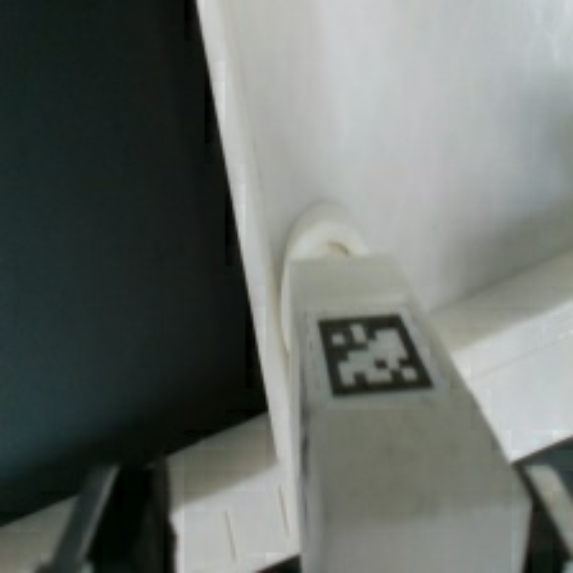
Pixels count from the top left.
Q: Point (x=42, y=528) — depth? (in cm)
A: Depth: 16.8 cm.
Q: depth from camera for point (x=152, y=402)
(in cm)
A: Approximately 17.2 cm.
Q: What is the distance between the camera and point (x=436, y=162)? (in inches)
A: 6.0 in from the camera.
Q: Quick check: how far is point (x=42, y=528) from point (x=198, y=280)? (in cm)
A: roughly 8.8 cm
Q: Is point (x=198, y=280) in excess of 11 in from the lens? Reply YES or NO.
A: NO.
